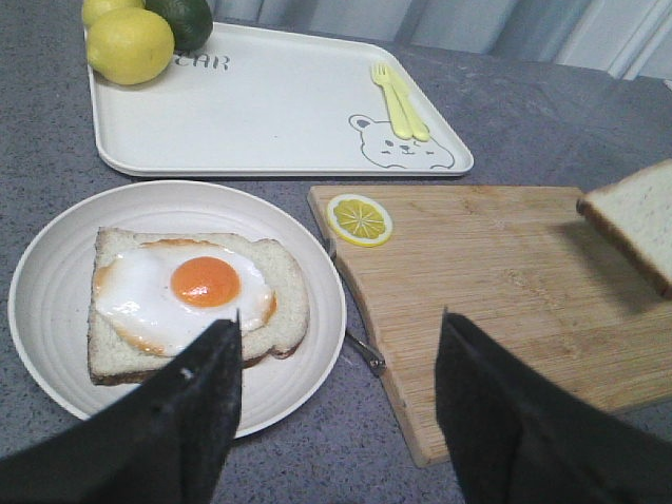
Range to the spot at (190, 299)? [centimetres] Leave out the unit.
31.7
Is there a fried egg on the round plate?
Yes, a fried egg is on the plate.
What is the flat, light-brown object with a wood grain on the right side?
A wooden cutting board
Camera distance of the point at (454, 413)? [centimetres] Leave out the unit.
10.5
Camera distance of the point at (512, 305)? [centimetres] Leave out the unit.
41.6
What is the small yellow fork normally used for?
Picking up and eating food
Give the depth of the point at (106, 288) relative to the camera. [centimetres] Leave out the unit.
30.5
